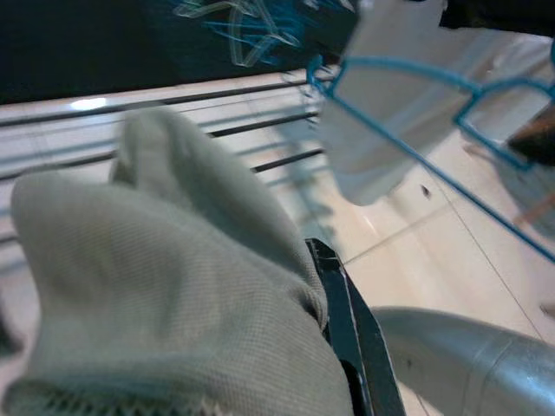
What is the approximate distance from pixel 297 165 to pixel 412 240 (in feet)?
1.323

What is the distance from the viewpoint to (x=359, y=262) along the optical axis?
0.937m

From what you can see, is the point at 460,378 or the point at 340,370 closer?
the point at 340,370

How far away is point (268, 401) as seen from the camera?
57mm

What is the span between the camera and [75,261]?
0.251ft

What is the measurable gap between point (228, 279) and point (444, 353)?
0.353 m

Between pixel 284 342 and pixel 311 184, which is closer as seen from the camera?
pixel 284 342

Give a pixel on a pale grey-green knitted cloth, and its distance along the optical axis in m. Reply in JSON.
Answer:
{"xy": [166, 295], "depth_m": 0.067}

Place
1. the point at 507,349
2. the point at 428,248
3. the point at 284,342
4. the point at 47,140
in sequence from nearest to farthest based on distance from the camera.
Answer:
the point at 284,342 < the point at 507,349 < the point at 47,140 < the point at 428,248

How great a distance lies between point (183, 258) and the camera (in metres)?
0.069

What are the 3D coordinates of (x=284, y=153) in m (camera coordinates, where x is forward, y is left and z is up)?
(0.996, -0.008, 0.150)

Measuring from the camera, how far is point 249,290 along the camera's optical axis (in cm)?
6.7

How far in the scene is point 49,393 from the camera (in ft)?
0.225

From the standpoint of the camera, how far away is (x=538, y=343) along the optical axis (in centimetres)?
31.5

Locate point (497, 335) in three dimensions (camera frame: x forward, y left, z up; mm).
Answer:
(337, -206, -122)

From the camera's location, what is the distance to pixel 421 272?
100.5cm

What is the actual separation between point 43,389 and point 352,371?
60 mm
